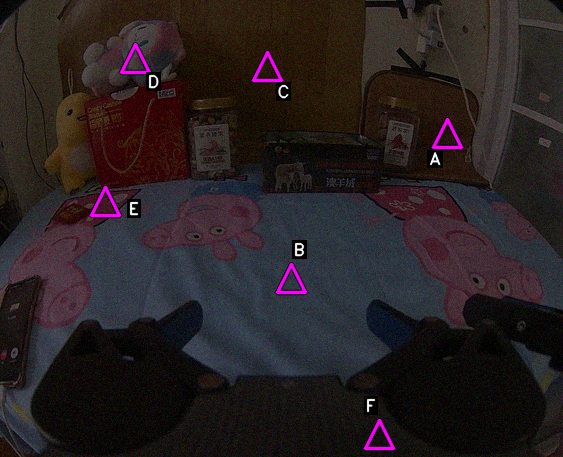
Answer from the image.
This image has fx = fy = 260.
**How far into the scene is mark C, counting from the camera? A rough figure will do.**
The estimated depth of mark C from the camera is 46 cm.

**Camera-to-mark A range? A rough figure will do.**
Mark A has a depth from the camera of 56 cm.

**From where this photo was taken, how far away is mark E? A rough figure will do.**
The photo places mark E at a depth of 38 cm.

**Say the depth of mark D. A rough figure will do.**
The distance from the camera to mark D is 31 cm.

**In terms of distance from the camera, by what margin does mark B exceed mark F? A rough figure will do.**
The depth of mark B exceeds that of mark F by 21 cm.

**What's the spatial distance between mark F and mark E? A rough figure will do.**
Mark F and mark E are 49 cm apart.

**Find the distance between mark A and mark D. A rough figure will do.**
The vector from mark A to mark D has a length of 73 cm.

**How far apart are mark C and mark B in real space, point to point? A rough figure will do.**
The vector from mark C to mark B has a length of 45 cm.

